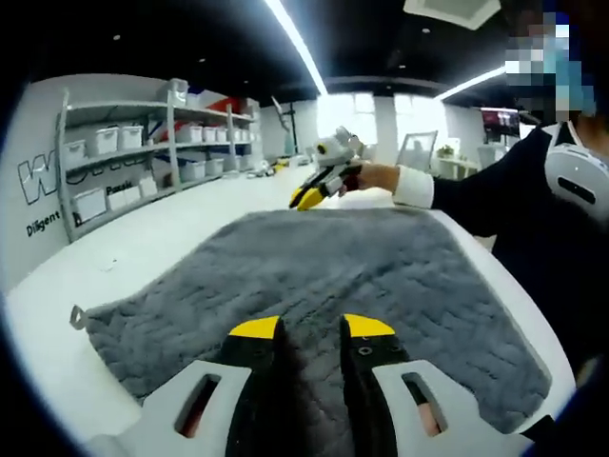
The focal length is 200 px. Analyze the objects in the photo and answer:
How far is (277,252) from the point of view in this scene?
22.2cm

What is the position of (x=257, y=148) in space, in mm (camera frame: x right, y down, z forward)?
(-1340, -2097, 4928)

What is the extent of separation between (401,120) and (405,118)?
6.22 inches

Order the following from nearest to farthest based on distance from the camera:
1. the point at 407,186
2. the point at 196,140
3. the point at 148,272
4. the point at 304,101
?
the point at 148,272 < the point at 407,186 < the point at 196,140 < the point at 304,101

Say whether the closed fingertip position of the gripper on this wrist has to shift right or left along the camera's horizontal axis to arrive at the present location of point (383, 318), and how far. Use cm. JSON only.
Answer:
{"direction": "right", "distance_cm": 5.5}

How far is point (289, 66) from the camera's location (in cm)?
310.5

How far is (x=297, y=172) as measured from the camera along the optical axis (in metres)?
1.100

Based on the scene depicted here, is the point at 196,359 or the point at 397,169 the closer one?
the point at 196,359

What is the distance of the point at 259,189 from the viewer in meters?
0.708

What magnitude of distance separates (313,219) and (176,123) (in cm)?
344.8

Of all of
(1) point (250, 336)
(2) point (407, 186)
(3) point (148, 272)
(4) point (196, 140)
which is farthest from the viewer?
(4) point (196, 140)

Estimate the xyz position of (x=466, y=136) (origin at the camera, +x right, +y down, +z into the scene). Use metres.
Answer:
(4.492, -2.579, 3.964)

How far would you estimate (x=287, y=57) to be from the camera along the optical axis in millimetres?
2733

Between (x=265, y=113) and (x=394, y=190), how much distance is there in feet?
20.499

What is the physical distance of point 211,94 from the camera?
10.929 feet

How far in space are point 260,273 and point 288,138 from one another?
2204mm

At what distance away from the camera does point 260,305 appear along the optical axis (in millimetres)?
146

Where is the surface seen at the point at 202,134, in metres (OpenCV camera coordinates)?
(-1.629, -1.428, 2.563)

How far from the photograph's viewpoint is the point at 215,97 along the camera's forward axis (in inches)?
137.08

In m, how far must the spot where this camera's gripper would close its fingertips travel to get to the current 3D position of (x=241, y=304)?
0.057

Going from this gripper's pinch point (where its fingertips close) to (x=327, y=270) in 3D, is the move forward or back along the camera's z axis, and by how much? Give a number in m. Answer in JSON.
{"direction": "forward", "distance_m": 0.060}

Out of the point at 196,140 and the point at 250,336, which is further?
the point at 196,140

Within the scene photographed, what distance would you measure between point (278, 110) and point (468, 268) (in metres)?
2.200

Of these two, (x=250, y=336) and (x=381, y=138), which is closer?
(x=250, y=336)

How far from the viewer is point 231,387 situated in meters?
0.050

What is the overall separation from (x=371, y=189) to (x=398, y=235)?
1.270 feet

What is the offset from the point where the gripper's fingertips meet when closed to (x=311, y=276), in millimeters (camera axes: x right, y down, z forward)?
(6, -7, 54)
